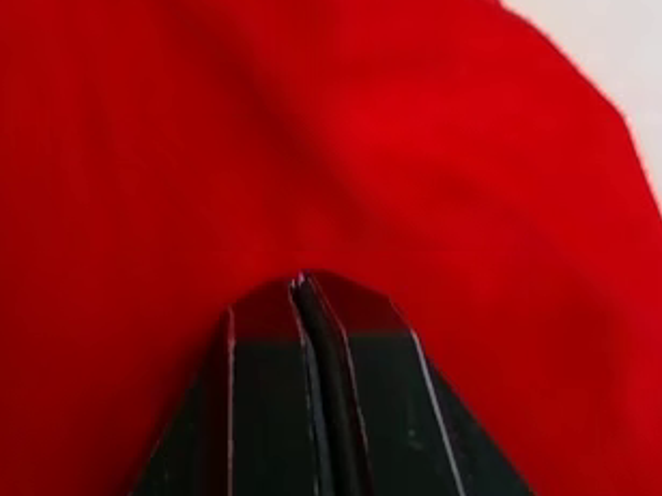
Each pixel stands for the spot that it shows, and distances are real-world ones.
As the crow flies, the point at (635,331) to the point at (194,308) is 5.0 centimeters.
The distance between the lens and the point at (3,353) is 8.6 centimeters.
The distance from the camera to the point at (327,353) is 7.5 centimeters.
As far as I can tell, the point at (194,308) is 9.5 centimeters from the camera.
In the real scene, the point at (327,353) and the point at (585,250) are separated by 4.5 centimeters, point to point.
